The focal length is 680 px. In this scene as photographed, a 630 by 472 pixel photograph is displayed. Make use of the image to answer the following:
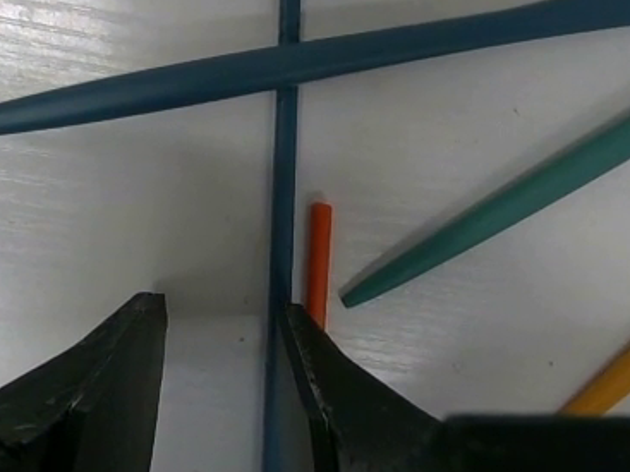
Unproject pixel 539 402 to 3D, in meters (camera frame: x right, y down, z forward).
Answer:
(0.056, 0.042, 0.177)

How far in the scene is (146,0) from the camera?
0.13 metres

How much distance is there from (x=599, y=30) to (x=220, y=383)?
11.5 centimetres

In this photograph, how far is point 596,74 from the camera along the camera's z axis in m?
0.15

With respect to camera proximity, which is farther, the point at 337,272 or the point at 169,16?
the point at 337,272

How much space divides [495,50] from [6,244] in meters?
0.11

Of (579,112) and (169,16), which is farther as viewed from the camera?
(579,112)

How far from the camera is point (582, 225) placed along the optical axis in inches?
6.45

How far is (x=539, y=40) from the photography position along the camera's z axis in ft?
0.49

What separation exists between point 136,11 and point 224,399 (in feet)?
0.30

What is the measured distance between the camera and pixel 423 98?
5.82 inches

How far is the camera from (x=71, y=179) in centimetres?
13.9

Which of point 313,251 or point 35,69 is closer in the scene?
point 35,69

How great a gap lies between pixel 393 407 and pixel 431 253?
7.3 cm

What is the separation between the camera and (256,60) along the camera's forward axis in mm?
135

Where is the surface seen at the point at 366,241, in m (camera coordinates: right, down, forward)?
(0.011, 0.001, 0.155)

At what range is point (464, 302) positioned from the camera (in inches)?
6.47

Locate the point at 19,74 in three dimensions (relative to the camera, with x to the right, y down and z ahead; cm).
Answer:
(-6.0, -3.3, 13.1)

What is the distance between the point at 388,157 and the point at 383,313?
0.122ft

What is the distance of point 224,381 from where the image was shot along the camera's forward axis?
0.16 meters

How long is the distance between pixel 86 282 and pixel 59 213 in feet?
0.06
